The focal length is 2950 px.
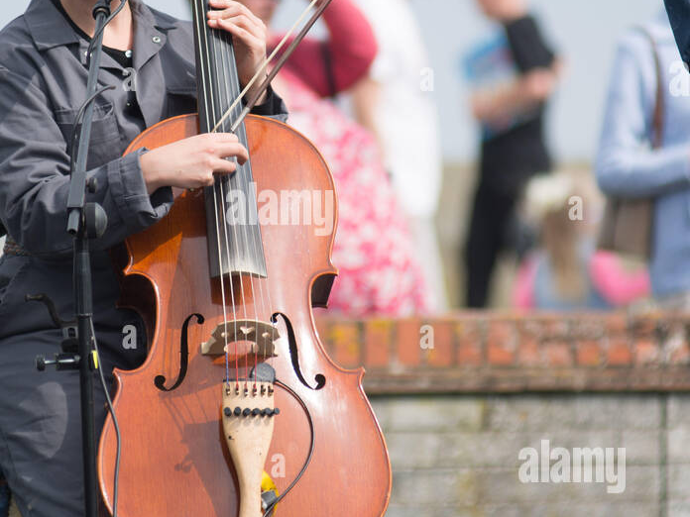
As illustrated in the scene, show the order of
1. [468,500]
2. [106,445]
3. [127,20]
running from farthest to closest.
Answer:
[468,500] → [127,20] → [106,445]

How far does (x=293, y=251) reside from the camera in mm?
5046

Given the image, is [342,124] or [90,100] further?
[342,124]

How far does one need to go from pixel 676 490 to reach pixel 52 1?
15.0ft

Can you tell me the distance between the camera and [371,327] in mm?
9497

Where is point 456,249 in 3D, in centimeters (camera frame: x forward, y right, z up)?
(989, 37, 3)

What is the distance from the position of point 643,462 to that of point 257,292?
483cm

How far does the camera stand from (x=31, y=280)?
5130mm

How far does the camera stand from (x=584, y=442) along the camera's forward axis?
957 centimetres

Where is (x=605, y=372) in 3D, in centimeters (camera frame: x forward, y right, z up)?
(960, 84, -37)

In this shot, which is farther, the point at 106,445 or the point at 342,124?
the point at 342,124

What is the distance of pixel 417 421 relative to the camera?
9.47 metres

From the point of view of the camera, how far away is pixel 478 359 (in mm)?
9559

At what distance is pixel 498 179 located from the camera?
9.90 m

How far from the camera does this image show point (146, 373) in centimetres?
471

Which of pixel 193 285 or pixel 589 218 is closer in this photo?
pixel 193 285

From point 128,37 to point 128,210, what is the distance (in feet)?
2.62

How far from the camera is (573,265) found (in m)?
9.86

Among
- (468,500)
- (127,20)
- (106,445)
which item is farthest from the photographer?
(468,500)

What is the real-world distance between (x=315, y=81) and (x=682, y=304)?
1420 mm

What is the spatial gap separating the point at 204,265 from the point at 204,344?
0.21 m

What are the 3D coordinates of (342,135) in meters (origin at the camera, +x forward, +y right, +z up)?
(9.74, -0.01, 0.41)

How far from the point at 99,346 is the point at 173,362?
0.35 meters
